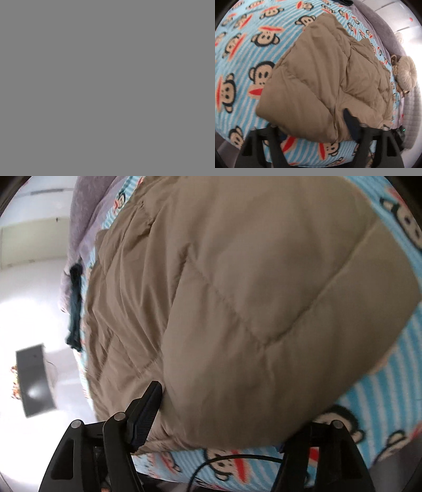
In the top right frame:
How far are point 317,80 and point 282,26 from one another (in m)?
0.18

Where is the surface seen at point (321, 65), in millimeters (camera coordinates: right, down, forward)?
(5, -36, 122)

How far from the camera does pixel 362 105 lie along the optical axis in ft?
0.57

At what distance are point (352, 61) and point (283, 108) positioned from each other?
0.18m

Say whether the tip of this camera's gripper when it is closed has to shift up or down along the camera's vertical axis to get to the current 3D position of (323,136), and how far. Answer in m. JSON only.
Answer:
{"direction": "down", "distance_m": 0.039}

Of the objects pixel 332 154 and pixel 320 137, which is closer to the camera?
pixel 320 137

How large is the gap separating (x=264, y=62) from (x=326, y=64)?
0.13 metres

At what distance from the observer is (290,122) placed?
0.278 feet

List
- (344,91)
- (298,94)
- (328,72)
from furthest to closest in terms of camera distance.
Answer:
(344,91), (328,72), (298,94)

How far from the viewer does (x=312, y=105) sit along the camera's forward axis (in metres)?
0.10

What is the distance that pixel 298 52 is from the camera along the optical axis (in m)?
0.11

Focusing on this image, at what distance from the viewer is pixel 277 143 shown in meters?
0.05

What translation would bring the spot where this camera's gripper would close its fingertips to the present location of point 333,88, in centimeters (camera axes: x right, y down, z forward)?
(2.5, -3.4, 0.1)

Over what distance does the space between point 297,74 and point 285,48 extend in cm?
10.1

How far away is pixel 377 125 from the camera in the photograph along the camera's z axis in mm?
174

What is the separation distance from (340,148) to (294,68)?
0.28 m

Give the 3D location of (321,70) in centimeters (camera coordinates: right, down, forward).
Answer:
(0.4, -2.7, 12.1)

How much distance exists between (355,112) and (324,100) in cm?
8.6

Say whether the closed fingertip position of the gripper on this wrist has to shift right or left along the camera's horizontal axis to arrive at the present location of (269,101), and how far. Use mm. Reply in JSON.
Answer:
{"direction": "left", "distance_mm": 56}

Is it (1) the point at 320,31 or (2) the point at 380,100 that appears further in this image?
(2) the point at 380,100

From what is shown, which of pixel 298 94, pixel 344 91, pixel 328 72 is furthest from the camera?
pixel 344 91

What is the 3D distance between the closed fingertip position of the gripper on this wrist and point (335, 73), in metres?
0.07

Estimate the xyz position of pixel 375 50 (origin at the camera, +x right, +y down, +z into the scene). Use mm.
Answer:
(413, -272, 423)

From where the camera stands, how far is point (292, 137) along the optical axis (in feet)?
0.50

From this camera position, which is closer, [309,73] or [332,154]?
[309,73]

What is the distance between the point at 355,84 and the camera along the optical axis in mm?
172

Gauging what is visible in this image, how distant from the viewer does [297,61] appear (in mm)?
107
